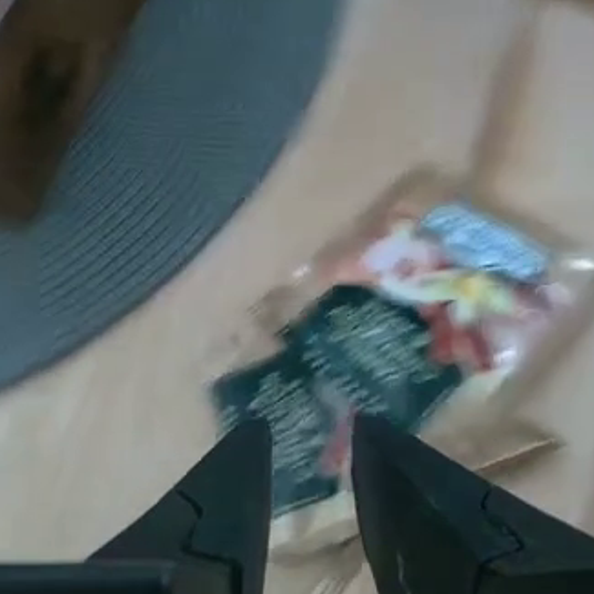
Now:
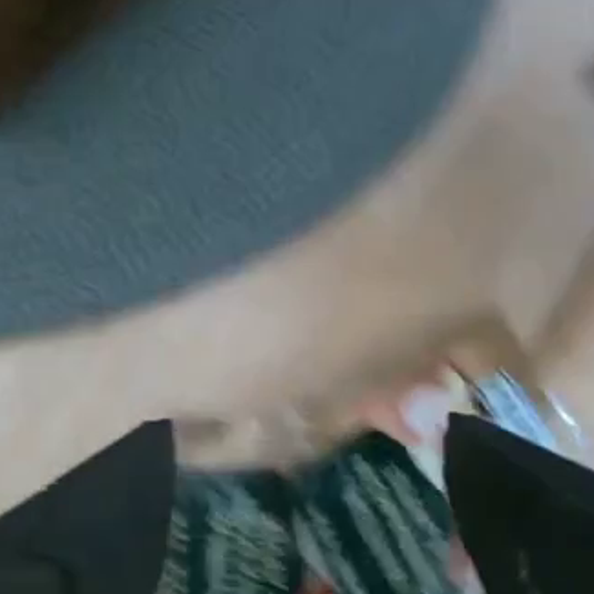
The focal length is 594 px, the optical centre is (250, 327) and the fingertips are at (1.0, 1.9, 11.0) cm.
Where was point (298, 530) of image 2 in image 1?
[312, 382]
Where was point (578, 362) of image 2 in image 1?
[518, 162]
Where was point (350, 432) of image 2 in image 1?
[323, 295]
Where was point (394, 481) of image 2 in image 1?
[365, 313]
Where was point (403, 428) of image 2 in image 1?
[366, 274]
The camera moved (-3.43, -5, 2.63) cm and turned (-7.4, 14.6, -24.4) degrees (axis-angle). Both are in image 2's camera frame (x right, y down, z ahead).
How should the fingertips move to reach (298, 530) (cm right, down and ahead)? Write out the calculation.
Same point in image 1: (312, 382)
Lens distortion: small
Without the rotation = (312, 382) rotated by (7.4, -14.6, 24.4) degrees = (152, 296)
Disparity in y = 296 - 530 = -234 px
Pixels from centre = 296 - 327 = -31 px
Depth = (focal length · move down - pixels from centre · move ahead) / disparity = (594 · (-5) - (-31) · 2.63) / (-234) = (-2970 - (-81.53)) / (-234) = -2888.47 / (-234) = 12.3 cm
Right of the camera = (x - centre x) · depth / focal length = (298 - 250) · 12.3 / 594 = 1.0 cm
Down from the camera = (y - centre y) · depth / focal length = (530 - 327) · 12.3 / 594 = 4.2 cm
From the fingertips = (right, down, depth) - fingertips = (1.0, 4.2, 12.3) - (1.0, 1.9, 11.0) = (0.0, 2.3, 1.3) cm
If I closed now, would that point be between the fingertips? no
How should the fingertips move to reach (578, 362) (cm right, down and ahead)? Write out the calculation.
Same point in image 1: (518, 162)
Lens distortion: small
Without the rotation = (518, 162) rotated by (7.4, -14.6, 24.4) degrees = (416, 187)
Disparity in y = 187 - 362 = -175 px
Pixels from centre = 187 - 327 = -140 px
Depth = (focal length · move down - pixels from centre · move ahead) / disparity = (594 · (-5) - (-140) · 2.63) / (-175) = (-2970 - (-368.2)) / (-175) = -2601.8 / (-175) = 14.9 cm
Right of the camera = (x - centre x) · depth / focal length = (578 - 250) · 14.9 / 594 = 8.2 cm
Down from the camera = (y - centre y) · depth / focal length = (362 - 327) · 14.9 / 594 = 0.9 cm
From the fingertips = (right, down, depth) - fingertips = (8.2, 0.9, 14.9) - (1.0, 1.9, 11.0) = (7.2, -1.0, 3.9) cm
If I closed now, would that point be between the fingertips? no
